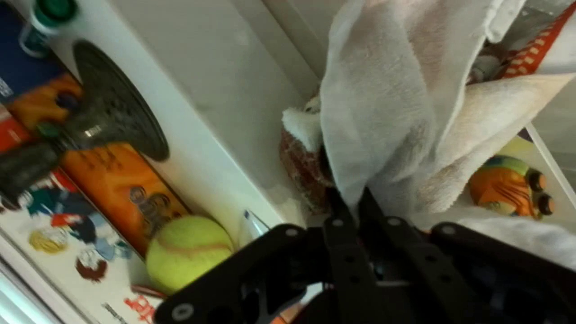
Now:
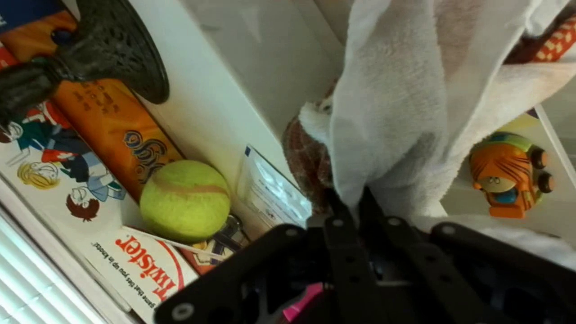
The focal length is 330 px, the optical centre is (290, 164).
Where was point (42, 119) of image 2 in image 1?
[50, 185]
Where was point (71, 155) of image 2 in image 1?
[78, 218]
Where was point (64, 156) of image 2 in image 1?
[72, 219]
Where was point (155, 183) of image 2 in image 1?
[159, 243]
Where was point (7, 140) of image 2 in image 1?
[18, 208]
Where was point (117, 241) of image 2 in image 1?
[126, 300]
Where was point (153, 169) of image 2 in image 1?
[158, 224]
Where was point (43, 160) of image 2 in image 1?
[52, 225]
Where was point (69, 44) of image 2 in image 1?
[73, 115]
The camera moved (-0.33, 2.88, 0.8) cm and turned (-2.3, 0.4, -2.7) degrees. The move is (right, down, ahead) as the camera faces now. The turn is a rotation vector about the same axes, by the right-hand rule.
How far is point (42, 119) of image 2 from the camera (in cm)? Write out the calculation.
Same point in image 1: (50, 185)
Lens distortion: small
Without the rotation = (50, 185) rotated by (2.3, -0.4, 2.7) degrees = (46, 160)
Parallax in y = 160 - 119 = 41 px
Pixels from centre = 160 - 164 = -4 px
Depth = (focal length * move down - pixels from centre * move ahead) / parallax = (330 * 2.88 - (-4) * 0.8) / 41 = (950.4 - (-3.2)) / 41 = 953.6 / 41 = 23.3 cm
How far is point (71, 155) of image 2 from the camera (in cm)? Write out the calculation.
Same point in image 1: (78, 218)
Lens distortion: small
Without the rotation = (78, 218) rotated by (2.3, -0.4, 2.7) degrees = (74, 195)
Parallax in y = 195 - 155 = 40 px
Pixels from centre = 195 - 164 = 31 px
Depth = (focal length * move down - pixels from centre * move ahead) / parallax = (330 * 2.88 - 31 * 0.8) / 40 = (950.4 - 24.8) / 40 = 925.6 / 40 = 23.1 cm
